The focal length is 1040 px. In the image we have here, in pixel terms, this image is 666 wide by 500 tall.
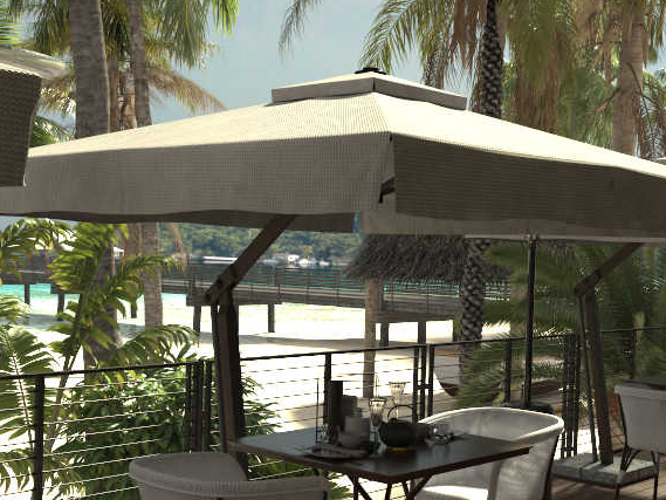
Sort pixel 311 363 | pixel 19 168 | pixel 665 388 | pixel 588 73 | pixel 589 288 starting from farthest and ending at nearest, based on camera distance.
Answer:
1. pixel 588 73
2. pixel 311 363
3. pixel 589 288
4. pixel 665 388
5. pixel 19 168

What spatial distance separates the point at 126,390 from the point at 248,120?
28.6 feet

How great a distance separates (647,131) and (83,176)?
13533 mm

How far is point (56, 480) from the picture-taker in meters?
10.7

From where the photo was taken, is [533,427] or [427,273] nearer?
[533,427]

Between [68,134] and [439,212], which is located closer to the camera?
[439,212]

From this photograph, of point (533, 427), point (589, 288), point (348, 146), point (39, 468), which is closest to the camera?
point (348, 146)

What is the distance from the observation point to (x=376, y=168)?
2735 mm

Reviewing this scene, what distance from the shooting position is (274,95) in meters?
4.38

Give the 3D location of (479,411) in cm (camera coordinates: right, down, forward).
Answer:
(74, 82, 520)

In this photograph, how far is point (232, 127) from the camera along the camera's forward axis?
12.0 ft

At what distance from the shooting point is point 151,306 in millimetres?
24144

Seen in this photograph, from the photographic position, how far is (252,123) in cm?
366

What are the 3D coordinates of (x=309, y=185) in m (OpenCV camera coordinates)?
(-0.06, -0.18, 2.92)

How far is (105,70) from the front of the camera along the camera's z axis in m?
11.8

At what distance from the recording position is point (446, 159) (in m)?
2.87

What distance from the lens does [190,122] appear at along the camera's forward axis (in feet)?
13.9

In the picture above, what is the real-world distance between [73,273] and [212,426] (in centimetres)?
227

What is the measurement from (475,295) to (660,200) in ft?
33.8

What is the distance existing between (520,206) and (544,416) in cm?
214

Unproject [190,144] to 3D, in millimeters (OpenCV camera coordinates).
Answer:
(-448, -331, 3329)

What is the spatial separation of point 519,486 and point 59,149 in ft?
8.06

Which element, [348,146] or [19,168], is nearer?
[19,168]
